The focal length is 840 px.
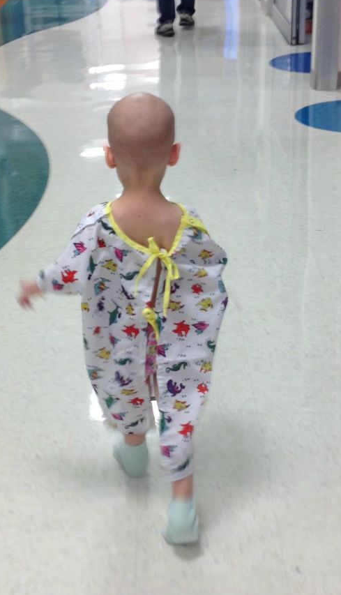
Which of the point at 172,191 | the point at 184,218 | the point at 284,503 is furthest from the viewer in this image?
the point at 172,191

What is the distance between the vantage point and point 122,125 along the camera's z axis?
1.42 m

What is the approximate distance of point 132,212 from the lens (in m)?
1.49

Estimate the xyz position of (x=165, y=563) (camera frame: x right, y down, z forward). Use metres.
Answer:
(-0.01, 0.50, 1.63)

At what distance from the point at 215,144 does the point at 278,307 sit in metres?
1.57

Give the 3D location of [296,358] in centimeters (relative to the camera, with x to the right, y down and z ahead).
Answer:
(33, 16, 225)

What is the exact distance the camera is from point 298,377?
85.5 inches

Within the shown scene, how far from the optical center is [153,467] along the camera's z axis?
74.7 inches

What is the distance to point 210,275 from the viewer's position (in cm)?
154

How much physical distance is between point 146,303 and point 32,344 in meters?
0.90

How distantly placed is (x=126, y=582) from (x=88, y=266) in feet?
1.92

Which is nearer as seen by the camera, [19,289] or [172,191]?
[19,289]

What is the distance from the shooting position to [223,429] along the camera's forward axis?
2011mm

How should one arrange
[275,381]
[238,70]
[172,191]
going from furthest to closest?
[238,70]
[172,191]
[275,381]

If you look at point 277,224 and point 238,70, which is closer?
point 277,224

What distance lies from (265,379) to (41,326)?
0.69 m

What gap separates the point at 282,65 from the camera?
5.23m

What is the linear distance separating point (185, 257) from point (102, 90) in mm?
3630

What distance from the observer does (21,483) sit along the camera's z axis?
1858 mm

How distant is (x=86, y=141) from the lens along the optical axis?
4025 millimetres

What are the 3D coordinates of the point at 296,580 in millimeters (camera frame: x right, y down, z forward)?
(230, 514, 1583)

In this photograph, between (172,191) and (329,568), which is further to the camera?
(172,191)

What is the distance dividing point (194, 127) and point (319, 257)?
154 centimetres
